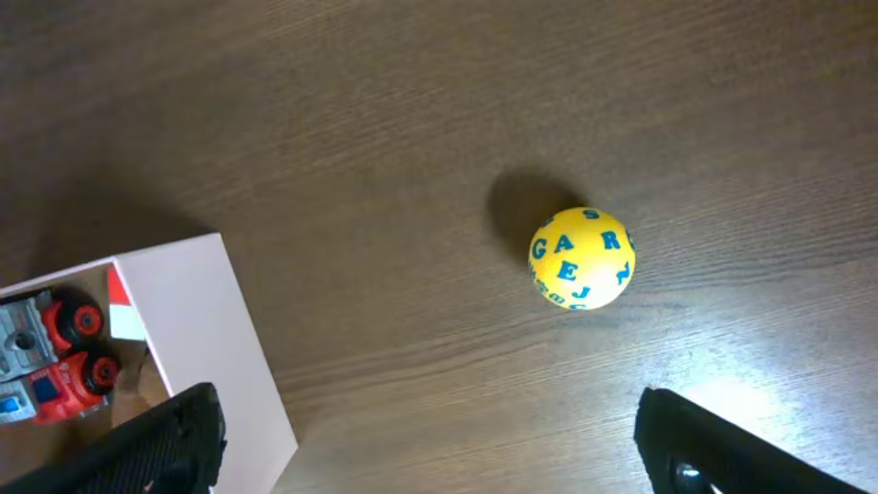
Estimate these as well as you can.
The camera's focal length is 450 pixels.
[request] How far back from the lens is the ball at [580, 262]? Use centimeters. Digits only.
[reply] 26.1
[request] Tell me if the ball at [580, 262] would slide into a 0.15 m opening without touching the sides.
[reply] Yes.
